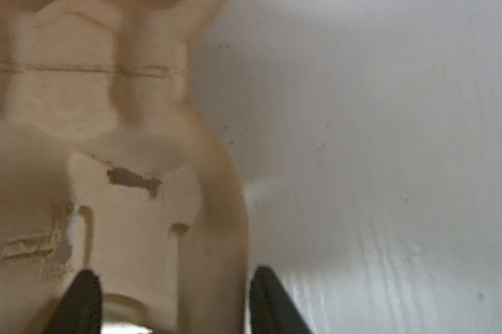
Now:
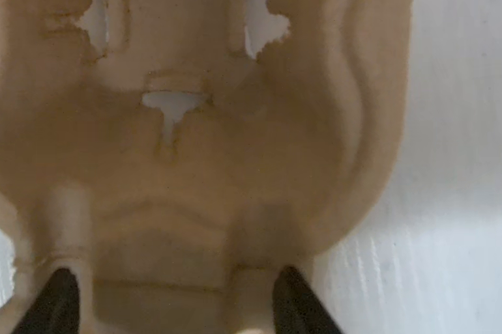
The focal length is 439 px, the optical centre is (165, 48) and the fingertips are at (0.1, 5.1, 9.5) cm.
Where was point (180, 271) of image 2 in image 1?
[84, 56]
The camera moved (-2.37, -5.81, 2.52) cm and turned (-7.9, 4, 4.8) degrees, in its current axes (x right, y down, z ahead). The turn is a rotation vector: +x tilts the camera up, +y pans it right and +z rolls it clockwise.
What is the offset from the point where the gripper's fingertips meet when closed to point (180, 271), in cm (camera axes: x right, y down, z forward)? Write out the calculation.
Match in image 1: (84, 56)
Lens distortion: small
Corrected for the turn = (84, 56) rotated by (7.9, -4, -4.8) degrees = (50, 3)
Disparity in y = 3 - 271 = -268 px
Pixels from centre = 3 - 48 = -45 px
Depth = (focal length · move down - pixels from centre · move ahead) / disparity = (439 · (-5.81) - (-45) · 2.52) / (-268) = (-2550.59 - (-113.4)) / (-268) = -2437.19 / (-268) = 9.1 cm
Right of the camera ≈ 0.3 cm
Down from the camera ≈ 4.3 cm
From the fingertips = (right, down, depth) - fingertips = (0.3, 4.3, 9.1) - (0.1, 5.1, 9.5) = (0.2, -0.8, -0.4) cm
If I closed now, would that point be between the fingertips? yes
